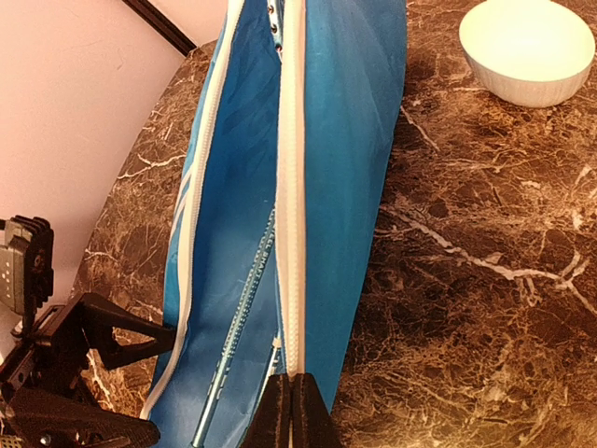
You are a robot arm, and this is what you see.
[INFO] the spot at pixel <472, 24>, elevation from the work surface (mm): 61
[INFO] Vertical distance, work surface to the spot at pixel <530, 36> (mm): 37
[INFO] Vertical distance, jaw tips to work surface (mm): 145
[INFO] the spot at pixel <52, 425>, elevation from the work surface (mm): 177
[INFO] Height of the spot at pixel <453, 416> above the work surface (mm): 0
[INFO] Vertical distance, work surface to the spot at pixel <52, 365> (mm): 163
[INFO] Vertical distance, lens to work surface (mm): 237
